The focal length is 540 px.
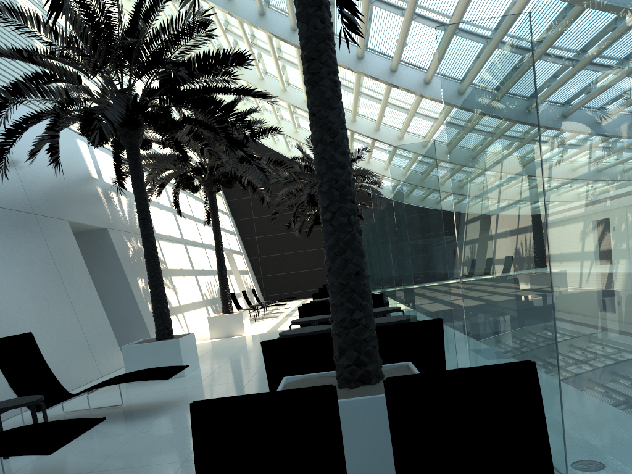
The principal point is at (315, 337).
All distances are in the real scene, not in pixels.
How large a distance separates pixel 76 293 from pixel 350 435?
8.91 m

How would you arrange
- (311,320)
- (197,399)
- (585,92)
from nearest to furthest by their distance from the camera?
(585,92) < (197,399) < (311,320)

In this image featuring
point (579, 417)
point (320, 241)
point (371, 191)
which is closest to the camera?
point (579, 417)

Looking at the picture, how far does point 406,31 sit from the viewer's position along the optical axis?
39.6 ft

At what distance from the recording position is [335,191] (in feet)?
11.6

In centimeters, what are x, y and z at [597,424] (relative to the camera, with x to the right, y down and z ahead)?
(142, 44, 271)

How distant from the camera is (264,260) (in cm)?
3388

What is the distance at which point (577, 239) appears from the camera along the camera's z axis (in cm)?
267

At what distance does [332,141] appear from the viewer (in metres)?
3.50

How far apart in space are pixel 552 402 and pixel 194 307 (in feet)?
53.0

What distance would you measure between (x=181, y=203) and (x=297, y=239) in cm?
1278

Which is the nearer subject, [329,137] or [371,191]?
[329,137]

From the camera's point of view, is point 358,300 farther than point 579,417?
Yes

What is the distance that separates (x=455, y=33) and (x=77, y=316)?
9.14m

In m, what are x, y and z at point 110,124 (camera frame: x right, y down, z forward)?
(-2.84, -2.94, 7.45)

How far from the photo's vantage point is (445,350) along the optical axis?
5978mm

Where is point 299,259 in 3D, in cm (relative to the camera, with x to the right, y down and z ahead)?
(-107, -487, 3379)

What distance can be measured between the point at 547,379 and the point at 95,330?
9588 millimetres

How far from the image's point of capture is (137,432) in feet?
18.8

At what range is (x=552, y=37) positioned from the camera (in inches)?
105

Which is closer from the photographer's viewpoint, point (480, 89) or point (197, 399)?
point (480, 89)

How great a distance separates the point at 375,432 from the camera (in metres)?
3.21

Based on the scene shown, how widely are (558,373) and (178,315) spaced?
46.8 ft
